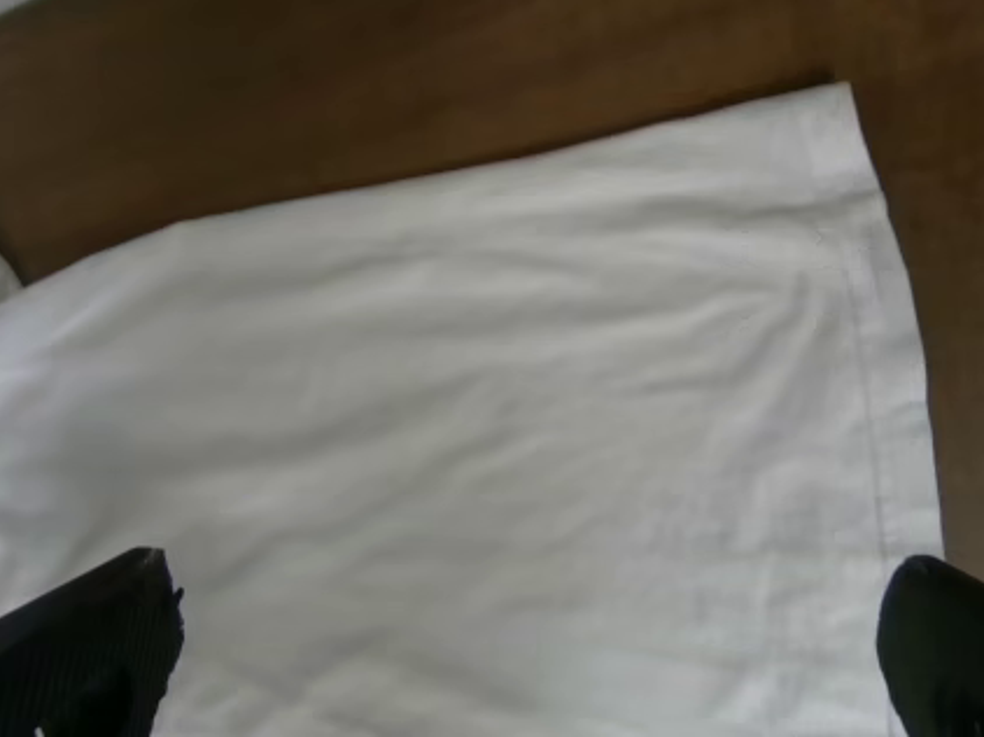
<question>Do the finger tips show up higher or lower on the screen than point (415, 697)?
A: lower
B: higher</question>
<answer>B</answer>
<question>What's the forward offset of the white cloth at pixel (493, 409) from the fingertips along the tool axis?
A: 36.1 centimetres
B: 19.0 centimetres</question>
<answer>B</answer>
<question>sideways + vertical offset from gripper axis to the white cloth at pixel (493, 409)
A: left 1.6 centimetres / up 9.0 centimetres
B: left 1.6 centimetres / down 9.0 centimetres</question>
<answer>B</answer>
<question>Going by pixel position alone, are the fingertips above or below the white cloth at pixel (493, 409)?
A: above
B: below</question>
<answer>B</answer>
